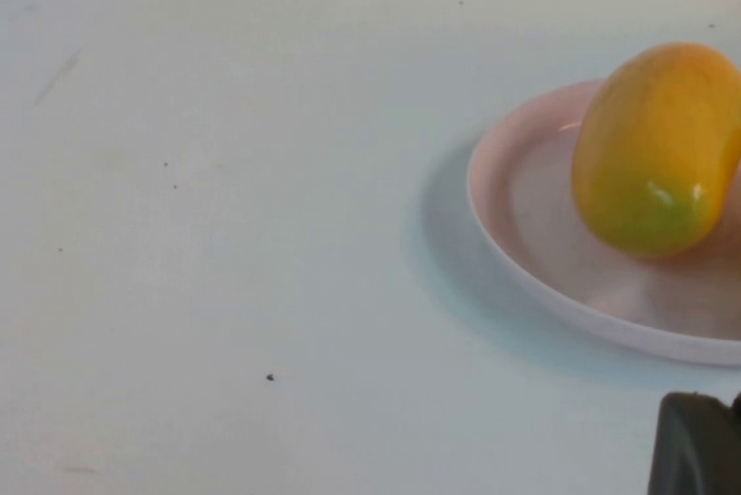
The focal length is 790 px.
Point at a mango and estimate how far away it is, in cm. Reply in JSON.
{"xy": [665, 122], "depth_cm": 28.9}
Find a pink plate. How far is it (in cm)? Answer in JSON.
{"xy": [686, 307], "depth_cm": 30.6}
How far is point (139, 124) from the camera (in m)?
0.421
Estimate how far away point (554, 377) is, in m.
0.285
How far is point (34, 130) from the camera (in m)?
0.417
